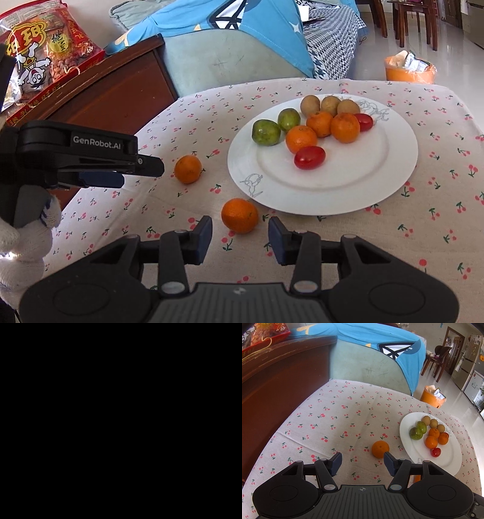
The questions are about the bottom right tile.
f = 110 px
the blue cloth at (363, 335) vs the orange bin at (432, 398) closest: The blue cloth.
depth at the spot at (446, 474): 6.2 centimeters.
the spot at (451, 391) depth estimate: 164.3 centimeters.
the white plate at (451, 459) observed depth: 21.6 centimeters.
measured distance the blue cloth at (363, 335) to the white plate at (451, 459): 42.8 centimeters.
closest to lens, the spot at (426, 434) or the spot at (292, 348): The spot at (292, 348).
